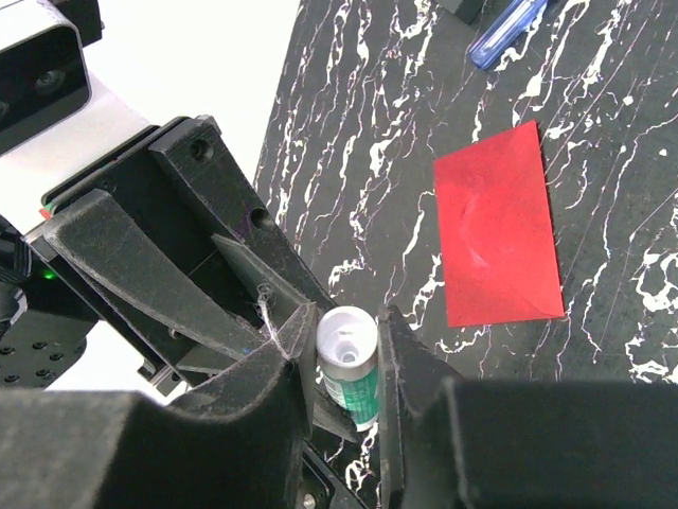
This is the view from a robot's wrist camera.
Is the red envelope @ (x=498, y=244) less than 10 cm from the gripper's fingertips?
No

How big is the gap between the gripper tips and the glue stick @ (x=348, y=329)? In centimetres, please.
Approx. 1.1 cm

